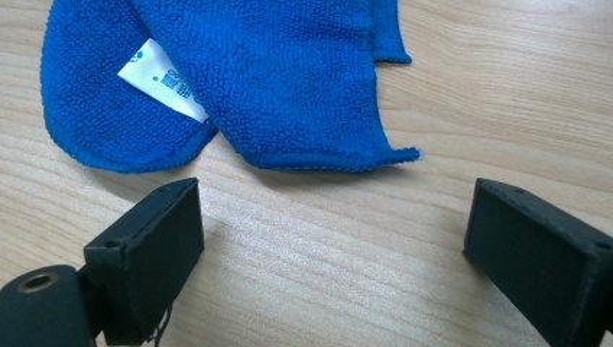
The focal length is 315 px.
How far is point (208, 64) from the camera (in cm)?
10.9
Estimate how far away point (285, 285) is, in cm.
9.5
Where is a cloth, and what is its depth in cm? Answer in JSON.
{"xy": [239, 80], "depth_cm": 10.9}
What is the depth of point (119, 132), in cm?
11.6
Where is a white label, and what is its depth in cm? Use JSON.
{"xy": [164, 80], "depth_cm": 12.1}
